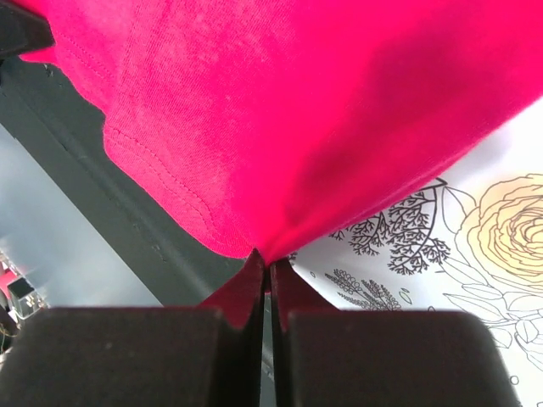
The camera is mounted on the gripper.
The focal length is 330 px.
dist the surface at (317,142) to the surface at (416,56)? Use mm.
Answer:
36
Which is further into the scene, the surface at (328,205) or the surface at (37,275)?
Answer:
surface at (37,275)
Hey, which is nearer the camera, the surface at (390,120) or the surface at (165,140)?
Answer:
surface at (390,120)
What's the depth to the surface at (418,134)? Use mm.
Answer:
91
